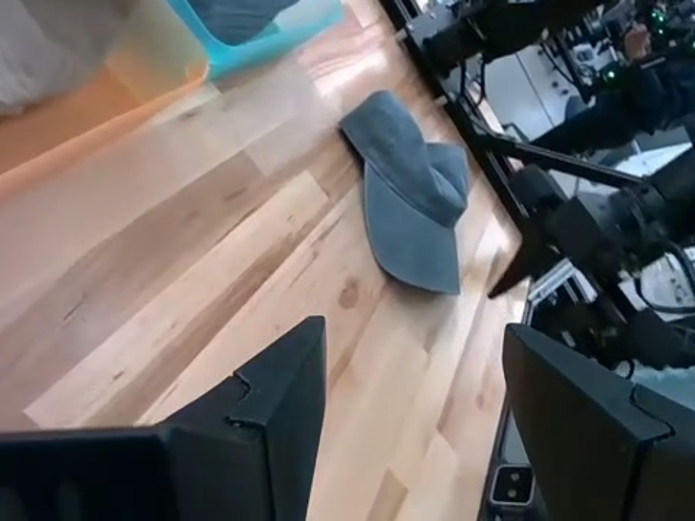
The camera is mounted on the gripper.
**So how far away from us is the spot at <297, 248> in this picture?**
403 millimetres

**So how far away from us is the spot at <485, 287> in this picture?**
632 millimetres

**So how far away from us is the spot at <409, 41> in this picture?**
685 millimetres

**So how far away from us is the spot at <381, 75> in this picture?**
614 millimetres

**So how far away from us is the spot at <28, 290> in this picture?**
258 millimetres

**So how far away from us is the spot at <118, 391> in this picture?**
271 millimetres

